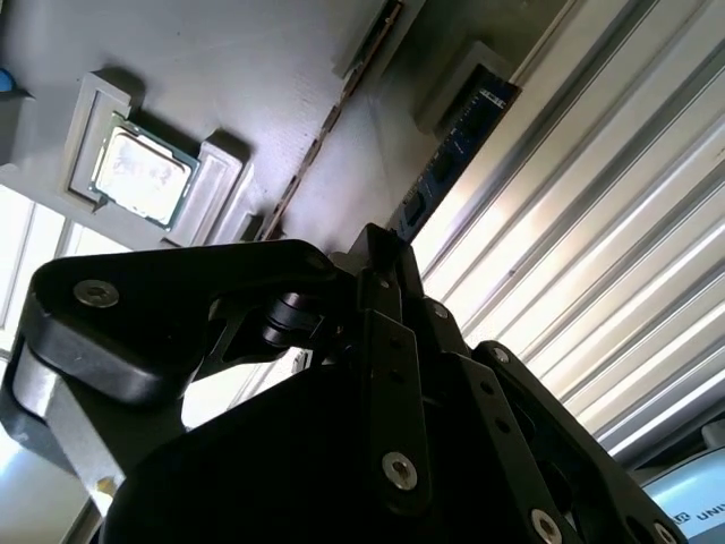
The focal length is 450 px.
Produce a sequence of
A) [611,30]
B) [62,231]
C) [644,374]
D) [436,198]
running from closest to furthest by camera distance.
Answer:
[436,198] < [611,30] < [62,231] < [644,374]

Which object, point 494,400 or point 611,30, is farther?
point 611,30

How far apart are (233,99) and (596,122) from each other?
0.148 meters

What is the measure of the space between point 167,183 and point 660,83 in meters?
0.202

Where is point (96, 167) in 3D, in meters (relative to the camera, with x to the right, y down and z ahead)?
(-0.108, -0.042, 0.181)

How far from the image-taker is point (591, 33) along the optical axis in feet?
0.551

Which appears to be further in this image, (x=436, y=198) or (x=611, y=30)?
(x=611, y=30)

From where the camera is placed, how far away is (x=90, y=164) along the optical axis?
183 millimetres

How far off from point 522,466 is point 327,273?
0.061 meters

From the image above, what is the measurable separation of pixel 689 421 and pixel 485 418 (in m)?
0.267

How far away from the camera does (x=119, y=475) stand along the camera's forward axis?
0.061 m

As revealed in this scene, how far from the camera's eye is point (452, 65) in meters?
0.170

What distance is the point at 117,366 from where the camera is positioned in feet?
0.218

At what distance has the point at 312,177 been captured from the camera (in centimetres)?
19.3

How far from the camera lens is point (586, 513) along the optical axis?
8.2 centimetres

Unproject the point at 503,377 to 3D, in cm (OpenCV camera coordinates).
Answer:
(3.4, 2.6, 10.7)

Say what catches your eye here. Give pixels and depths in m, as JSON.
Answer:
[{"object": "ram", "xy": [329, 125], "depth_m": 0.181}]

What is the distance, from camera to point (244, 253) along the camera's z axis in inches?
3.91
